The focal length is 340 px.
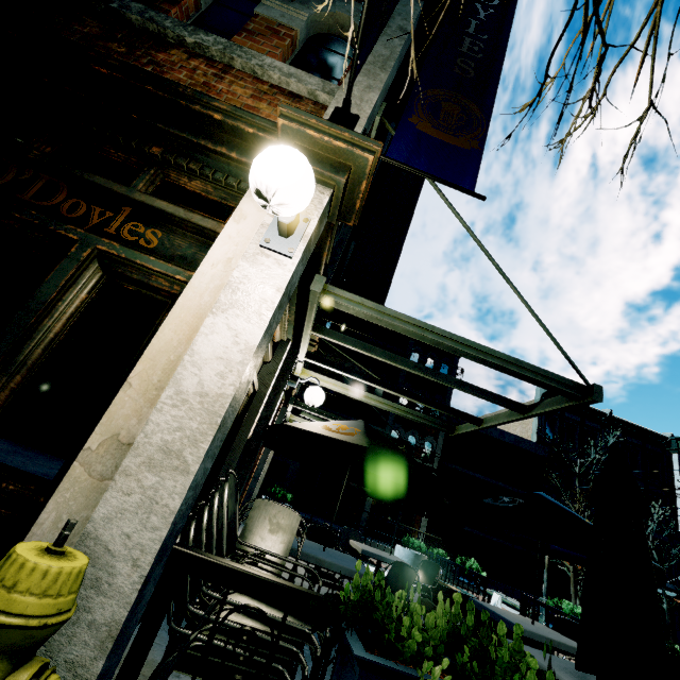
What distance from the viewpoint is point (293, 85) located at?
2764 mm

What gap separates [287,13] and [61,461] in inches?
441

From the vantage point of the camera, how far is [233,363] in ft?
5.60

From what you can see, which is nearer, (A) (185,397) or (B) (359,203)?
(A) (185,397)

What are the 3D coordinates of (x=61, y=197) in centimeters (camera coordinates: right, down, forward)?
(-187, -96, 228)

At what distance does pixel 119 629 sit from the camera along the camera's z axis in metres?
1.26

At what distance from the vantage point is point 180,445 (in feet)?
5.00

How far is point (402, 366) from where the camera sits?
4.12 meters

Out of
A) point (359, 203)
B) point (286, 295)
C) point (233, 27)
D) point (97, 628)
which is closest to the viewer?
point (97, 628)

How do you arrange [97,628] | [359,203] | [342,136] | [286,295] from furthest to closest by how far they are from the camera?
1. [359,203]
2. [342,136]
3. [286,295]
4. [97,628]

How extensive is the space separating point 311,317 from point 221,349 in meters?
2.03

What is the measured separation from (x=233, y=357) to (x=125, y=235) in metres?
1.30

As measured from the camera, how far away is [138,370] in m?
1.77

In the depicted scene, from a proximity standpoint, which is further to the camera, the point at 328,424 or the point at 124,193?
the point at 328,424

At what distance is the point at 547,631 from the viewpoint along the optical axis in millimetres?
4609

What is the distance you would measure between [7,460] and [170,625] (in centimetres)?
817

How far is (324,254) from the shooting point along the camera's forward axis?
3230mm

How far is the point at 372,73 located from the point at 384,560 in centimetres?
745

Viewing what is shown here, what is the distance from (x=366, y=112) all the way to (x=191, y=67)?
144cm

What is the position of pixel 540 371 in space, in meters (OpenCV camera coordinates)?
(1.97, 0.31, 3.35)

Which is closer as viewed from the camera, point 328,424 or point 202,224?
point 202,224

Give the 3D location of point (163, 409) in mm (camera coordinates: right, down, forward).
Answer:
(-817, 321, 1569)

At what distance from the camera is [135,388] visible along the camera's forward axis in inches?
68.1
